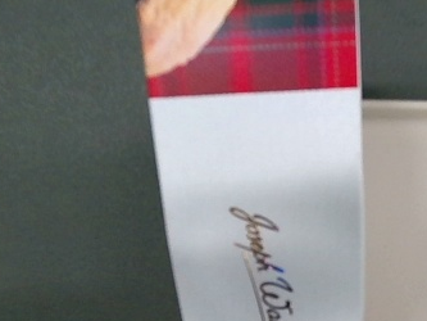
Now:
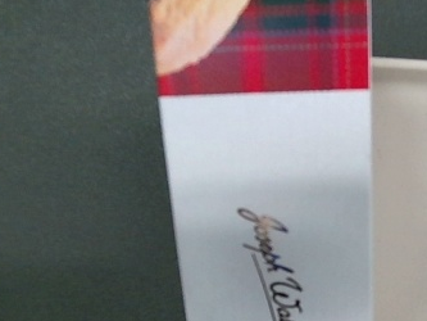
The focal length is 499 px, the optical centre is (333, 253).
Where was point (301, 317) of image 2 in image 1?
[292, 319]
